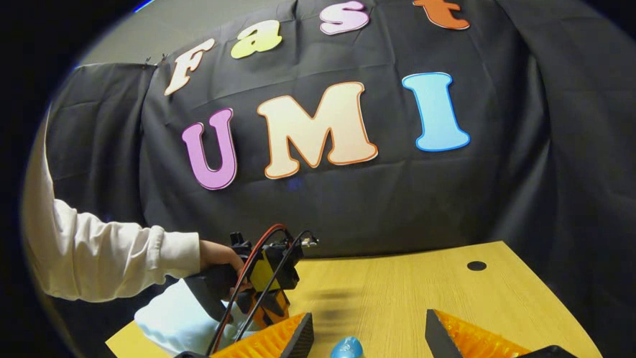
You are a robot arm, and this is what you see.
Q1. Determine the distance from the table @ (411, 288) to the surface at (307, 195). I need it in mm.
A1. Measured in 3D, the distance from the table @ (411, 288) to the surface at (307, 195) is 451 millimeters.

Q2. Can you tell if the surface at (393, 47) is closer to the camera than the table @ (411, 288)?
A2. No.

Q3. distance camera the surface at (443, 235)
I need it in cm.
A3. Looking through the camera, the surface at (443, 235) is about 62.8 centimeters away.

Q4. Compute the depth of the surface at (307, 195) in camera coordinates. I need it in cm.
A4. Seen from the camera, the surface at (307, 195) lies at a depth of 74.6 centimeters.

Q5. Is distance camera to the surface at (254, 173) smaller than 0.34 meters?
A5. No.

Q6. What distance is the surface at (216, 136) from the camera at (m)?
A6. From the lens, the surface at (216, 136) is about 0.809 meters away.

